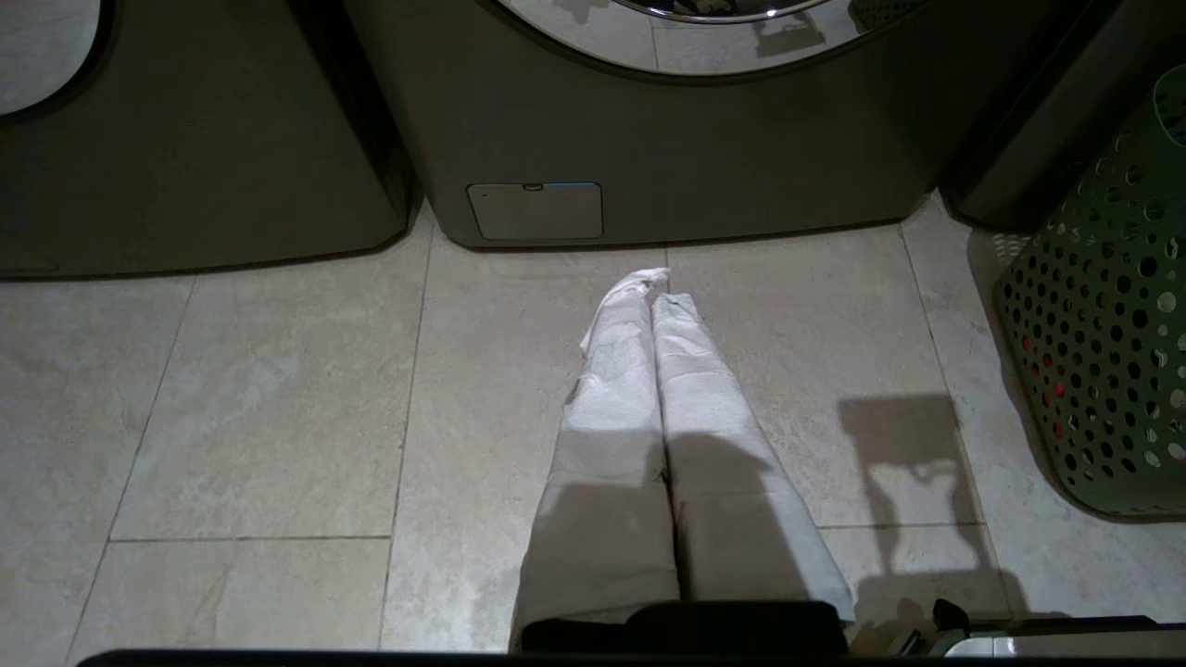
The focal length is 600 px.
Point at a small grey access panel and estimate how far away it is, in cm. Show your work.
Pixel: (535, 210)
Endpoints: (475, 214), (603, 212)
Size in the image = √((603 - 475)² + (214 - 212)²) = 128 px
True size ≈ 16.1 cm
Distance = focal length × true size / size in the image = 600 × 16.1 / 128 = 75.5 cm
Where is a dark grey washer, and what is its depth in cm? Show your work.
Pixel: (668, 138)
Endpoints: (398, 124), (990, 124)
Size in the image = 990 - 398 = 592 px
True size ≈ 68.7 cm
Distance = focal length × true size / size in the image = 600 × 68.7 / 592 = 69.6 cm
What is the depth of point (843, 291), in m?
0.812
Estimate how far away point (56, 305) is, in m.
0.833
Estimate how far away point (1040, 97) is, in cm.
66.2
